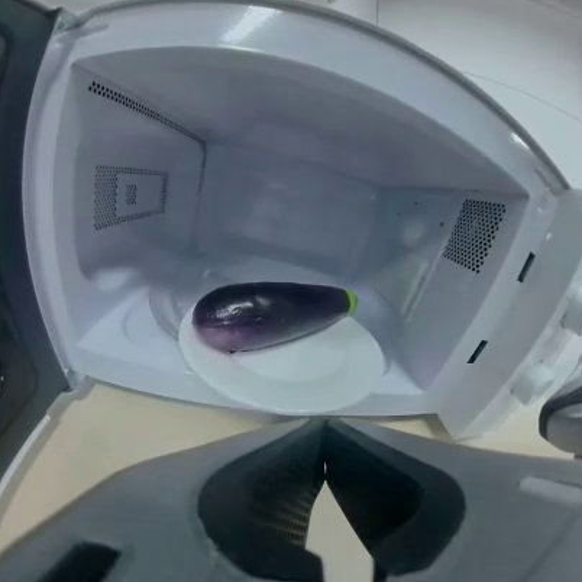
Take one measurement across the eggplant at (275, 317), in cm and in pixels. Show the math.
True size: about 4.5 cm
Endpoints: (270, 282), (279, 345)
Size in the image = sqrt((279 - 270)^2 + (345 - 282)^2) = 64 px
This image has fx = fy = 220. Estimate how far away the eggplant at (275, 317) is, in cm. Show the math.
Distance = focal length * true size / size in the image = 220 * 4.5 / 64 = 15.5 cm
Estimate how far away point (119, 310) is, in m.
0.149
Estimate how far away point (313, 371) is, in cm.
15.1
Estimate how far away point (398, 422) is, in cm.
20.5
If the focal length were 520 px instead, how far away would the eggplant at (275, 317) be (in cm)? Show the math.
Distance = focal length * true size / size in the image = 520 * 4.5 / 64 = 36.6 cm
